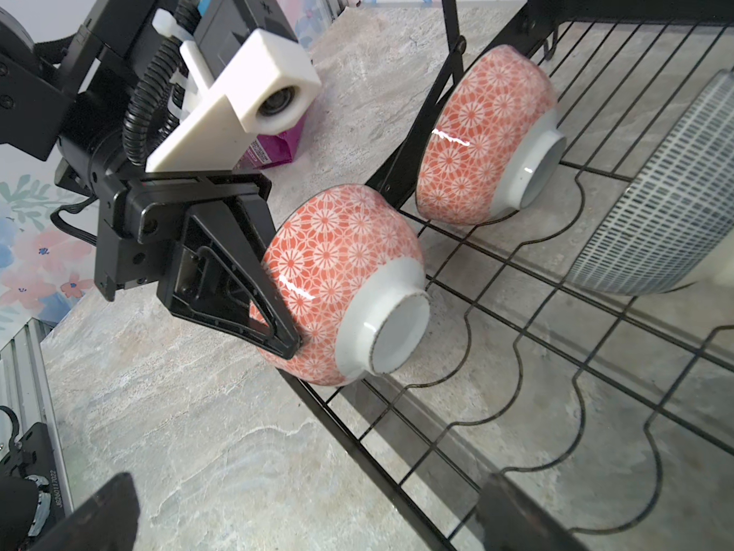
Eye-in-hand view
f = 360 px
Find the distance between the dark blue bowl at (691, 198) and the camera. 0.186 m, roughly.
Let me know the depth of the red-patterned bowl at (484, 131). Somewhere near 0.237 m.
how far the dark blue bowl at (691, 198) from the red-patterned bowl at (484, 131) Approximately 0.102 m.
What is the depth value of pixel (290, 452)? Looks like 0.283 m.
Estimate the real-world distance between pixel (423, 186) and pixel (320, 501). They're about 0.224 m apart.
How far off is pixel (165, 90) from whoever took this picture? About 0.165 m.
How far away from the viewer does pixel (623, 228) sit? 0.199 m, roughly.
